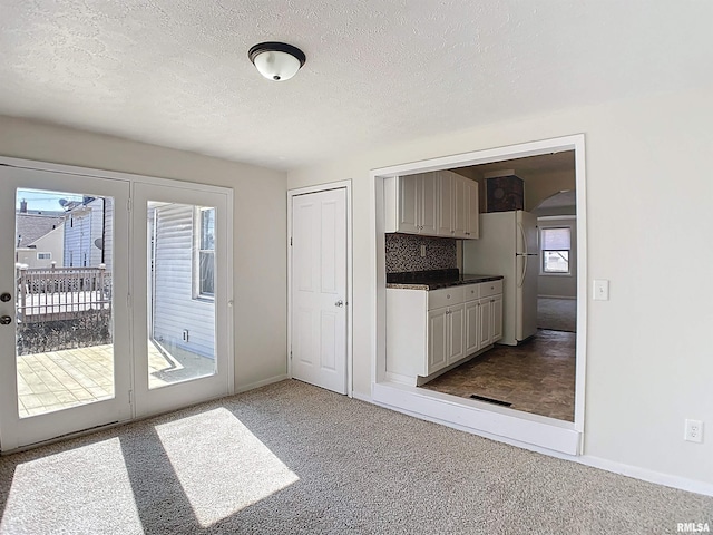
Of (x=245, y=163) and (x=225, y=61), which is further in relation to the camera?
(x=245, y=163)

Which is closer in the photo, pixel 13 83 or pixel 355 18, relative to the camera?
pixel 355 18

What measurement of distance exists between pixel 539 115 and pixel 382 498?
2.65m

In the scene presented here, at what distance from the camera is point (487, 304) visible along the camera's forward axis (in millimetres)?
4922

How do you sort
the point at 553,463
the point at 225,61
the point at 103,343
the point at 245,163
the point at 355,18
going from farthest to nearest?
the point at 245,163
the point at 103,343
the point at 553,463
the point at 225,61
the point at 355,18

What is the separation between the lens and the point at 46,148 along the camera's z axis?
9.53 ft

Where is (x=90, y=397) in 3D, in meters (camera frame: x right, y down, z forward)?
(-2.08, 1.02, 3.12)

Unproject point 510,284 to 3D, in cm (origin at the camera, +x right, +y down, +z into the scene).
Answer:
(211, 24, 545)

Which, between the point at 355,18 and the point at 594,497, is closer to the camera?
the point at 355,18

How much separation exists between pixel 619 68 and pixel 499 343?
4157mm

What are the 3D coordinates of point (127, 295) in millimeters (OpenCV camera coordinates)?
(-1900, 236, 3312)

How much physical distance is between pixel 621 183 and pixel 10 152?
4.07 metres

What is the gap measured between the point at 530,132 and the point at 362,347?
91.5 inches

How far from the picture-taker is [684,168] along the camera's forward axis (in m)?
2.32

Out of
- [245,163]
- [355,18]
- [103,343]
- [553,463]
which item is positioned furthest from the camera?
[245,163]

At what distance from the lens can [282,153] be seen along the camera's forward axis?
3.73 meters

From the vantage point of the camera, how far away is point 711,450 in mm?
2248

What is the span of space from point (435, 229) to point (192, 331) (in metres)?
2.69

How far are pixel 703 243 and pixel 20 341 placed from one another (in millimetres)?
4436

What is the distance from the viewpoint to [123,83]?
223 centimetres

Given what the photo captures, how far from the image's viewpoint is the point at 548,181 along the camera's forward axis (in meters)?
5.63

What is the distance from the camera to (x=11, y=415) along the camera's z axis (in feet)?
9.10

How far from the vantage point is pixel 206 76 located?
217 centimetres
